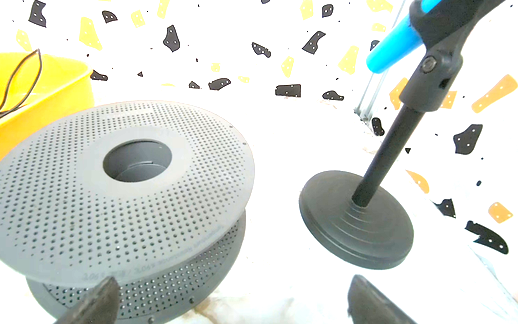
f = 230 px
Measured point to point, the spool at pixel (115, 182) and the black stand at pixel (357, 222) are 8.8 in apart.
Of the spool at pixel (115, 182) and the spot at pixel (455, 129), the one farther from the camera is the spot at pixel (455, 129).
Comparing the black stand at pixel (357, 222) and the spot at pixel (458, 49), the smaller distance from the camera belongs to the spot at pixel (458, 49).
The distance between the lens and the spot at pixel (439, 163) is 15.2 in.
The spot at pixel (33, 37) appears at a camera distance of 14.9 in.
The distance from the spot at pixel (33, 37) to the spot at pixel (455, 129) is 28.0 in.
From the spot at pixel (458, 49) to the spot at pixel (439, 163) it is 10.5 in.
